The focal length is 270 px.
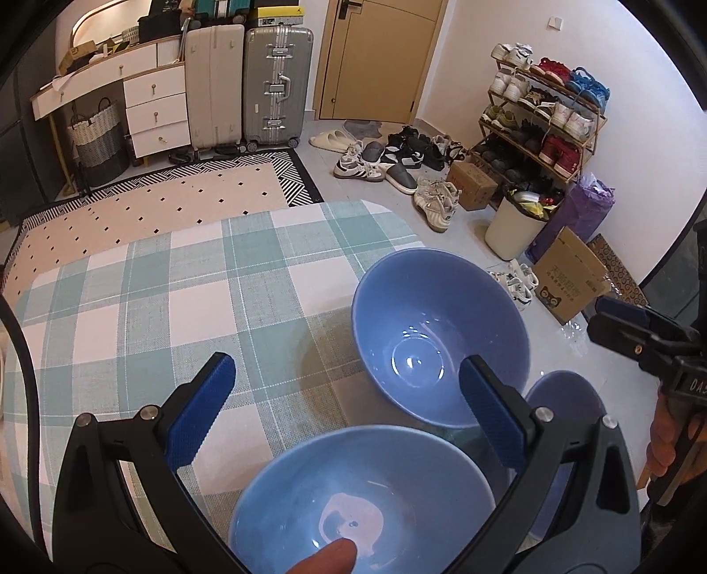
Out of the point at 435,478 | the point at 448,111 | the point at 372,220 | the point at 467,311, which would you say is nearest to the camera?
the point at 435,478

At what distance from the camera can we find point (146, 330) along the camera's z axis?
270 mm

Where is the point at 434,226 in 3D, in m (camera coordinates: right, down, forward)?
(0.474, -0.262, 1.412)

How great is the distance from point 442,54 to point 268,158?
2.02 meters

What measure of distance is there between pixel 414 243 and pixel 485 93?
2138 mm

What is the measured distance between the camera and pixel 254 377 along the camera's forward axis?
0.27m

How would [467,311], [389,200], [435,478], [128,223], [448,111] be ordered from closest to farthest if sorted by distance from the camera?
[435,478] → [467,311] → [128,223] → [389,200] → [448,111]

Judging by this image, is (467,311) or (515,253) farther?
(515,253)

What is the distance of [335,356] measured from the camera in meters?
0.31

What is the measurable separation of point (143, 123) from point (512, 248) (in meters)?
2.33

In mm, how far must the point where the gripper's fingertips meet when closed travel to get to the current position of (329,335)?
196

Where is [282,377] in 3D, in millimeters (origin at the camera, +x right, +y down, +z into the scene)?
(-71, 113, 278)

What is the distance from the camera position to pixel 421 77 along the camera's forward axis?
6.907 feet

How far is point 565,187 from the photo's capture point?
47.20 inches

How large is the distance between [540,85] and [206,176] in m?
2.22

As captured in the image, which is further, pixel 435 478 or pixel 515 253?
pixel 515 253

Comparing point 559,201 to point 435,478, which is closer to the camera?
point 435,478

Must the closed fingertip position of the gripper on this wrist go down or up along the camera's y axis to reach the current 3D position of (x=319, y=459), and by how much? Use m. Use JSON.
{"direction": "down", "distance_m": 0.106}

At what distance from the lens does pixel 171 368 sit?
0.25m

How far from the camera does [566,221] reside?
1116mm

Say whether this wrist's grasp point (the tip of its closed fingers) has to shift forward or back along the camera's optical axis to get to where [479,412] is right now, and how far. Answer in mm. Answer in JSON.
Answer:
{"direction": "back", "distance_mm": 46}

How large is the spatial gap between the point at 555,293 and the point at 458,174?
95.7cm

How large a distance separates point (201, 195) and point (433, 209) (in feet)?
4.20

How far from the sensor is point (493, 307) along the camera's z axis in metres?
0.28

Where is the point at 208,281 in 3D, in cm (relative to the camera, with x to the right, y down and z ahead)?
(-18.9, 0.9, 33.8)

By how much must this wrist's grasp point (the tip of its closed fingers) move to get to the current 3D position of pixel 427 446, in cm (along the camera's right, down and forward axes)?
(6.2, 9.6, 3.9)

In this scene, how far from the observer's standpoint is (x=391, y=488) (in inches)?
7.56
